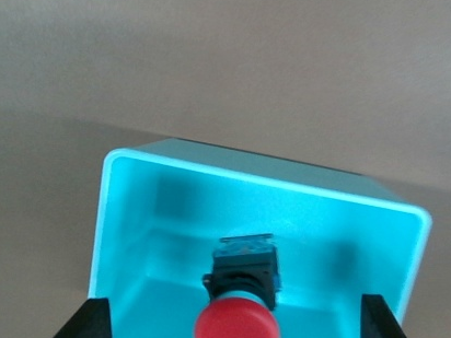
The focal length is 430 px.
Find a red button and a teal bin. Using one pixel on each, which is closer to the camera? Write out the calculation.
Red button: pixel (235, 333), depth: about 19.6 cm
Teal bin: pixel (350, 240), depth: about 26.9 cm
Comparison: 19.6 < 26.9
Closer: red button
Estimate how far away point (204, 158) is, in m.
0.22
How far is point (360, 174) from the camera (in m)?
0.26
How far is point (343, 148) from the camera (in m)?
0.26
